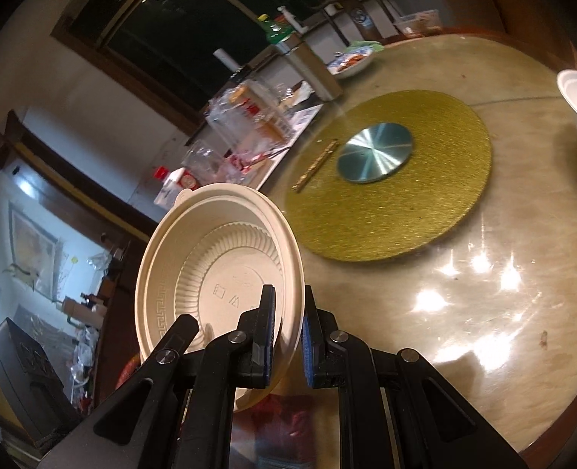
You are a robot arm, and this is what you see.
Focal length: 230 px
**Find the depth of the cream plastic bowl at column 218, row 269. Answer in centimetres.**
17.8

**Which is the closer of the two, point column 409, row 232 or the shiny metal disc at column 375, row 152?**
point column 409, row 232

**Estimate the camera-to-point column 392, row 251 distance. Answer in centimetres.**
21.0

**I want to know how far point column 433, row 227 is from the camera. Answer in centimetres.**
19.0

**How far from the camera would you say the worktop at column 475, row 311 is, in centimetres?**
14.2

